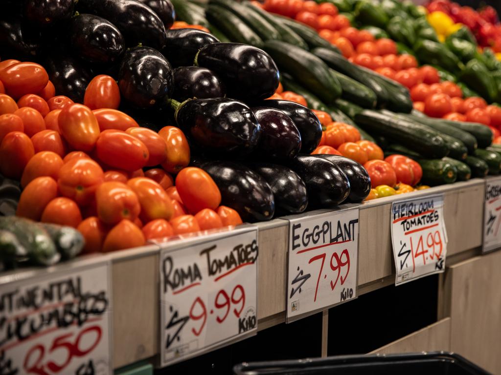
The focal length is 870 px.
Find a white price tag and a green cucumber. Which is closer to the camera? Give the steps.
White price tag: at (208, 293), depth ≈ 130.6 cm
Green cucumber: at (305, 69), depth ≈ 213.9 cm
Comparison: 130.6 < 213.9
Closer to the camera: white price tag
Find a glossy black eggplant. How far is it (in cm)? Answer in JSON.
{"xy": [241, 70], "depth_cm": 159.3}
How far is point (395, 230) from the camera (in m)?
1.639
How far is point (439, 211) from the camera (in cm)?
177.4
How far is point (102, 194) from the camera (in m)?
1.238
